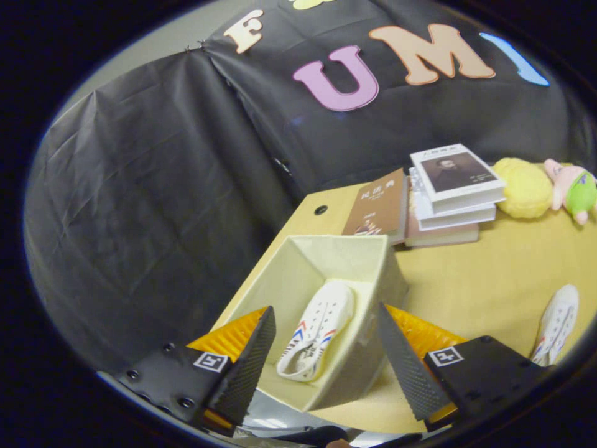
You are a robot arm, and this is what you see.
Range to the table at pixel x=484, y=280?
9.3 inches
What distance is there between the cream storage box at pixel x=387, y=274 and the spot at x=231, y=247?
28.6 inches
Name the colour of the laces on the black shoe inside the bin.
The shoe inside the bin isn't black; it is white with red and blue markings.
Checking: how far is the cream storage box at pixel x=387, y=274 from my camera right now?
8.7 inches
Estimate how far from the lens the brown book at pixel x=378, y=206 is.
19.0 inches
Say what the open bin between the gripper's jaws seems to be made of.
It seems to be made of plastic.
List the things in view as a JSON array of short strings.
["gripper jaws", "open bin", "white shoes", "books", "yellow plush item", "pink and green plush toy", "table", "black curtain", "coloured letters"]
